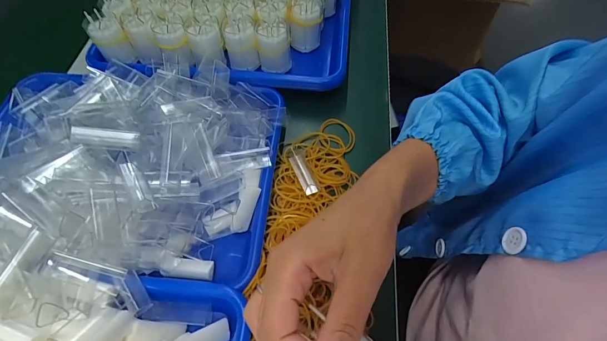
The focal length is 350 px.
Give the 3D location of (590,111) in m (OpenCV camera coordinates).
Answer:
(0.200, -0.041, 0.243)

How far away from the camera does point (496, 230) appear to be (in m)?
0.278

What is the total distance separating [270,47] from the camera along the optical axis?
41.7cm

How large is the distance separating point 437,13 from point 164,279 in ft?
2.858

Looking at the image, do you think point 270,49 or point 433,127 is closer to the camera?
point 433,127

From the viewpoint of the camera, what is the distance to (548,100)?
0.264m

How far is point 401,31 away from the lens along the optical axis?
913 mm

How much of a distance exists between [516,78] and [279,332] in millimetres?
301

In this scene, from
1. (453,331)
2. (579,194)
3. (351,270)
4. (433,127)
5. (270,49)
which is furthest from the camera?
(270,49)

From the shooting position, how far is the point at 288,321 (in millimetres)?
182

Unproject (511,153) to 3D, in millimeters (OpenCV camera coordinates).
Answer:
(183, -15, 306)

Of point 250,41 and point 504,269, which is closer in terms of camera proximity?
point 504,269

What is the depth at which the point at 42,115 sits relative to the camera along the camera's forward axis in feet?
1.200

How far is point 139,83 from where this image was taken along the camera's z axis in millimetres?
385

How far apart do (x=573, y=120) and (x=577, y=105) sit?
0.011 meters

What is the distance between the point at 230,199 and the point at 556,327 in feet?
0.861

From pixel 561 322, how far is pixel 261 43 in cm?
37.8

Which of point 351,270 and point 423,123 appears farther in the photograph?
point 423,123

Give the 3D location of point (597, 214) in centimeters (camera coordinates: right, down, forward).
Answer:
(17.4, 2.6, 20.6)

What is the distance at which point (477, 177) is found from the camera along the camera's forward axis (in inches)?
12.31

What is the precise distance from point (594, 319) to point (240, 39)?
0.404 metres

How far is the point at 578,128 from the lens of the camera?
252 mm

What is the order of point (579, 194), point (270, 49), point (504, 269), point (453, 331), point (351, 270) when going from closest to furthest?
point (351, 270), point (579, 194), point (504, 269), point (453, 331), point (270, 49)
